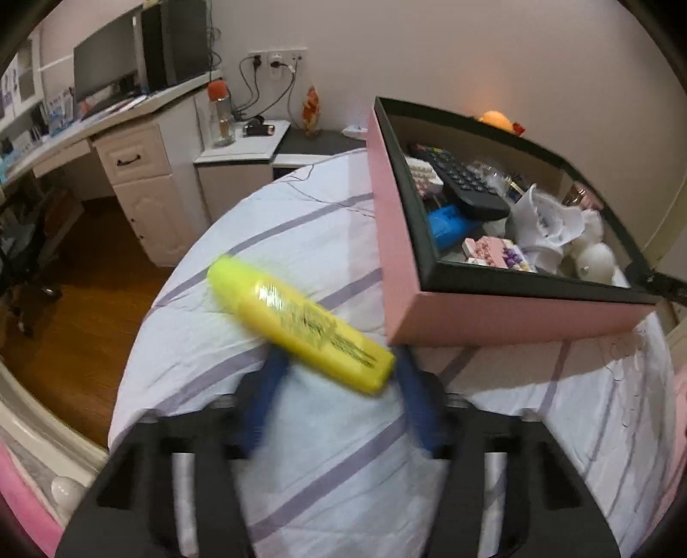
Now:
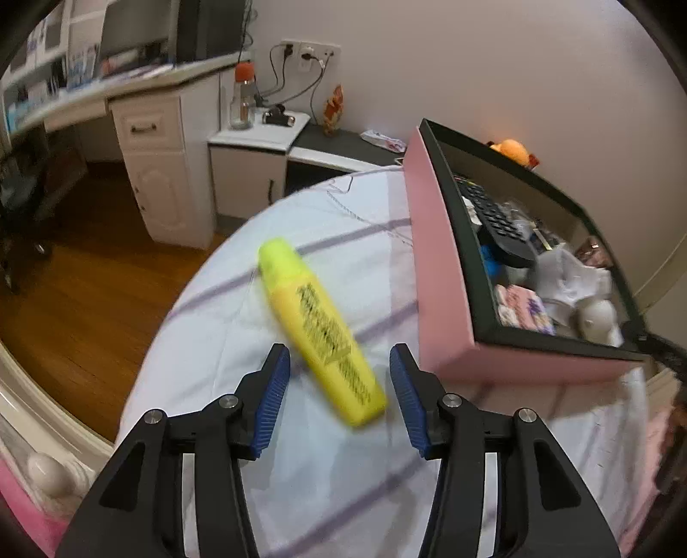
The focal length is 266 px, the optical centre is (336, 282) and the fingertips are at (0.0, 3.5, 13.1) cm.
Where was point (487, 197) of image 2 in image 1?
[454, 160]
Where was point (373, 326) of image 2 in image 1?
[331, 297]
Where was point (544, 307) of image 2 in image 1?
[526, 256]
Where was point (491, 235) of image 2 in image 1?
[454, 191]
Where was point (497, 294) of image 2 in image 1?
[465, 247]
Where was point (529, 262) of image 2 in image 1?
[501, 211]
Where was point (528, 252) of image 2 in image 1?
[500, 203]
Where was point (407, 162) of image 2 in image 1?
[369, 142]
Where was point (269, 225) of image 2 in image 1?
[232, 221]
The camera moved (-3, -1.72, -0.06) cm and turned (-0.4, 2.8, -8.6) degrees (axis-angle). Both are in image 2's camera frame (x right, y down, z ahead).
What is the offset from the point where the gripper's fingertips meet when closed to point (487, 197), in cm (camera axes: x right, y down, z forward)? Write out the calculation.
Same point in image 1: (454, 160)
Lens distortion: too large to triangulate
Depth ≈ 21.4 cm
Right of the camera ≈ 14.4 cm
Down from the camera ≈ -8.1 cm
From the fingertips = (right, down, depth) − fingertips = (14.4, -8.1, 21.4) − (0.0, 3.5, 13.1) = (14.4, -11.6, 8.3) cm
Between the fingers? no
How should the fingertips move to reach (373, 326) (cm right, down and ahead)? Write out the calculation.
Same point in image 1: (331, 297)
Lens distortion: small
Without the rotation = (331, 297) rotated by (0.4, -2.8, 8.6) degrees = (316, 293)
Shift in x = 316 − 373 = -57 px
Pixels from centre = 316 − 336 = -20 px
Depth = (focal length × move right − pixels from centre × move ahead) ÷ shift = (266 × (-3) − (-20) × (-0.06)) ÷ (-57) = (-798 − 1.2) ÷ (-57) = -799.2 ÷ (-57) = 14.0 cm
Right of the camera = (x − centre x) × depth ÷ focal length = (373 − 336) × 14.0 ÷ 266 = 1.9 cm
Down from the camera = (y − centre y) × depth ÷ focal length = (326 − 282) × 14.0 ÷ 266 = 2.3 cm
From the fingertips = (right, down, depth) − fingertips = (1.9, 2.3, 14.0) − (0.0, 3.5, 13.1) = (1.9, -1.2, 0.9) cm
Between the fingers? maybe
